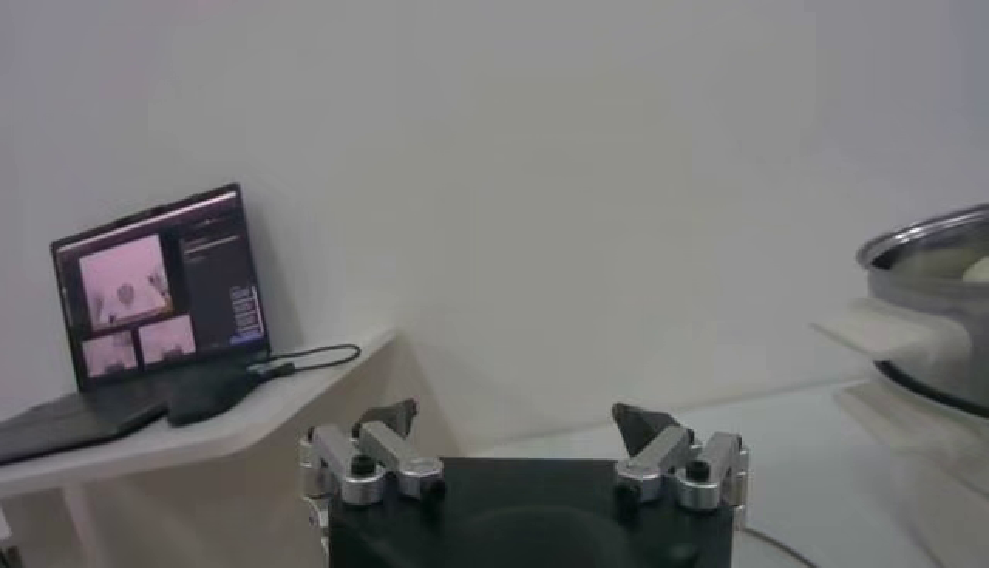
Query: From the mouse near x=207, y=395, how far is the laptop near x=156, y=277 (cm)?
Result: 38.7
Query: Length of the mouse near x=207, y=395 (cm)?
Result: 9.9
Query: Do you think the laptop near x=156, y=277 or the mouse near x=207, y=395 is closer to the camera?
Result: mouse
